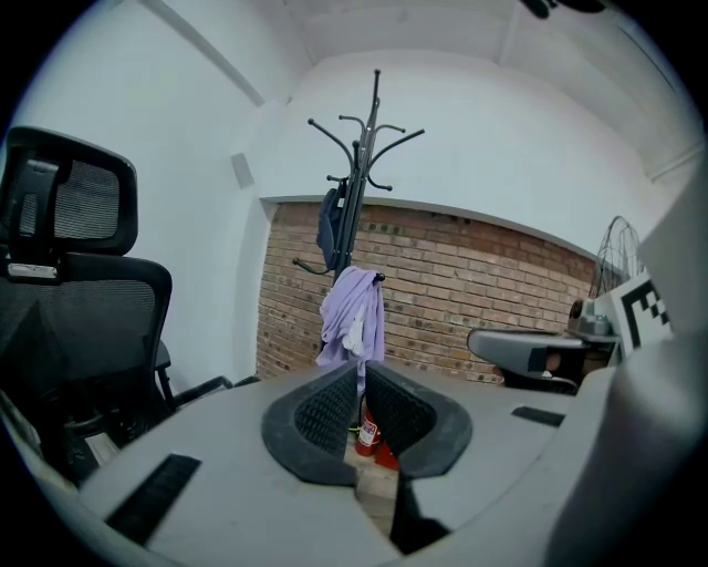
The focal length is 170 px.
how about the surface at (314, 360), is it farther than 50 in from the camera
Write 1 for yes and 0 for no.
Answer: 0
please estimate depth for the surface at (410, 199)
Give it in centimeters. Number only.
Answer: 70.1
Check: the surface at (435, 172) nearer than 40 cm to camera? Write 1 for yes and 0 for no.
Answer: 0
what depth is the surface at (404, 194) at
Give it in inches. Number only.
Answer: 27.9
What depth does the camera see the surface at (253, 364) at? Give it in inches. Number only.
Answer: 43.4
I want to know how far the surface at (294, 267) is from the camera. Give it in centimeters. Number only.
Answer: 101.7
